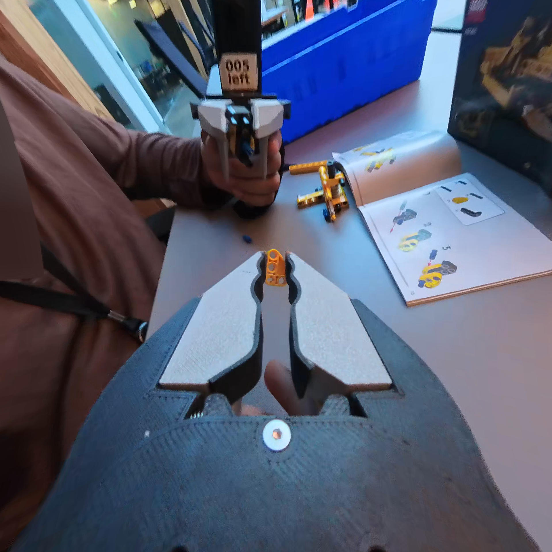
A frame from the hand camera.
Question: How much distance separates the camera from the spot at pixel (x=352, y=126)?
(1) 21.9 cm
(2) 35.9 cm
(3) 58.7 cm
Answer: 2

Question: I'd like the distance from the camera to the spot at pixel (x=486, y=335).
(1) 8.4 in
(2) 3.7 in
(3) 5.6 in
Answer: 3

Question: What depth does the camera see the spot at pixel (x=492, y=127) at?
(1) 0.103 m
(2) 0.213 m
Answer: 2

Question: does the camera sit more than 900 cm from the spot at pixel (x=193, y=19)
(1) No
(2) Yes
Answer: 1

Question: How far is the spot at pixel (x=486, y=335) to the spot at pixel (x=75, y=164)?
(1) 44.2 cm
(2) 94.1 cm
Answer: 1

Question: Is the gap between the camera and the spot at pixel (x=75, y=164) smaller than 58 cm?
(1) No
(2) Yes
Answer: 2

